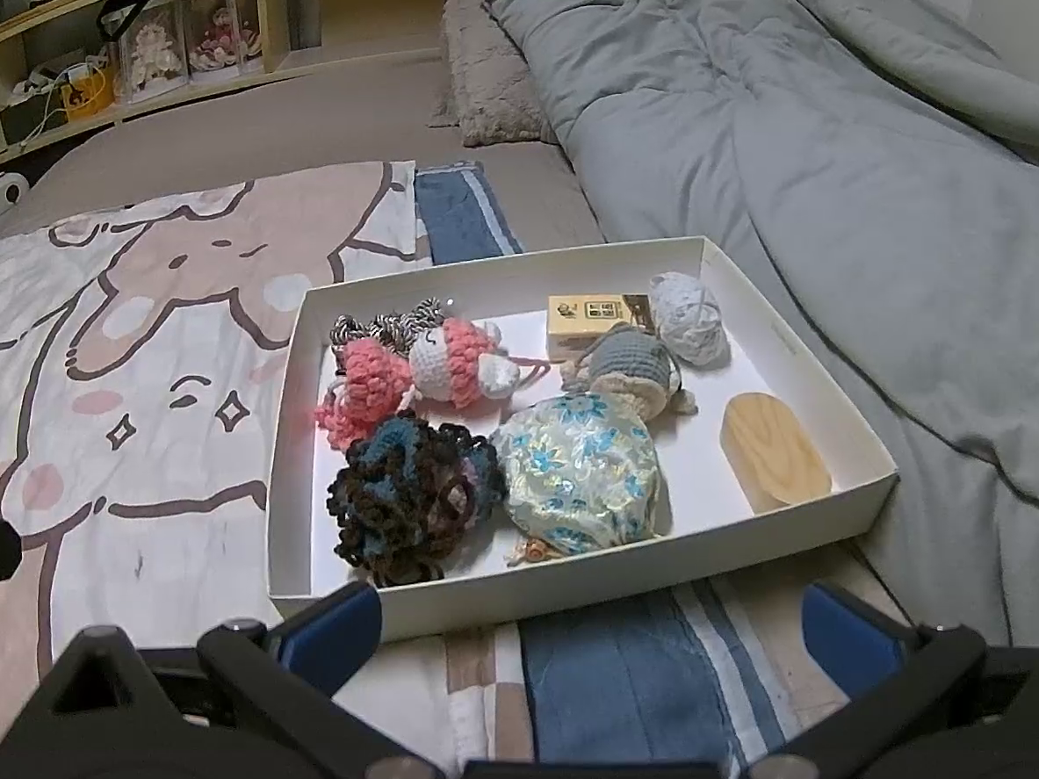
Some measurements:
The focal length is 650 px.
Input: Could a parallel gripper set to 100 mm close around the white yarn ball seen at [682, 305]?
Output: Yes.
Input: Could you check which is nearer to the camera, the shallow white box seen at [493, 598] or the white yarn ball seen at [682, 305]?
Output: The shallow white box.
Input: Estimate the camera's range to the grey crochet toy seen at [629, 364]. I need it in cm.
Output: About 37.9 cm.
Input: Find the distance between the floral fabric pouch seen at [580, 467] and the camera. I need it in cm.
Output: About 33.3 cm.
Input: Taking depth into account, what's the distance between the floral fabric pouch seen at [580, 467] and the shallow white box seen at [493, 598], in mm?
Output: About 84 mm.
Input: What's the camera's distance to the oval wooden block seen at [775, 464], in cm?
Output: About 35.5 cm.
